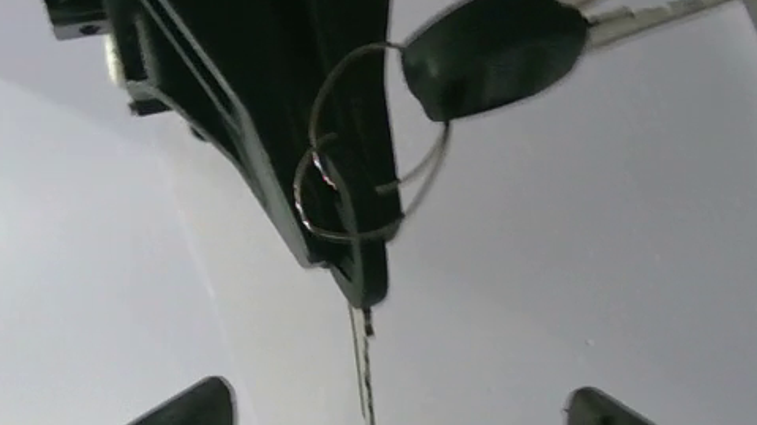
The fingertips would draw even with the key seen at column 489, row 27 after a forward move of 28 millimetres.
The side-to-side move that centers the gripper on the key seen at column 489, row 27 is 16 millimetres to the right.
